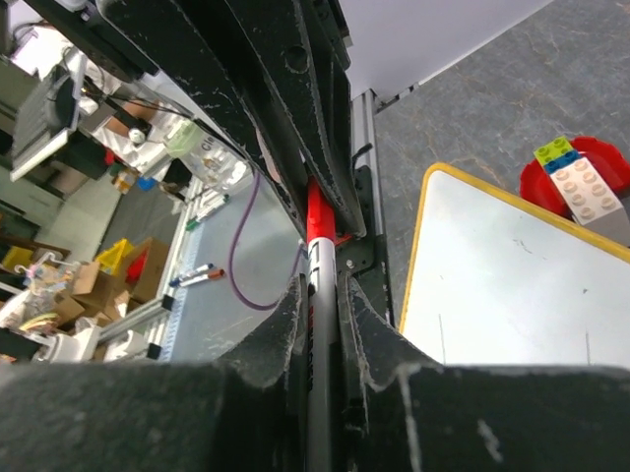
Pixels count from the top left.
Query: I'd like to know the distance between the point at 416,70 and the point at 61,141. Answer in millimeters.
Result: ~630 millimeters
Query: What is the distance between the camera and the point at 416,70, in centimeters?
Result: It's 77.1 centimeters away.
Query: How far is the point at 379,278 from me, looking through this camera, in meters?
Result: Looks like 0.549 meters.
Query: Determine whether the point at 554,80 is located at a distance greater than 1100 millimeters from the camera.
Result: no
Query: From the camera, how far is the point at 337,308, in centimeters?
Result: Approximately 12.9 centimeters.
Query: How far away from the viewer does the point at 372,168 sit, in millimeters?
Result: Approximately 678 millimeters.
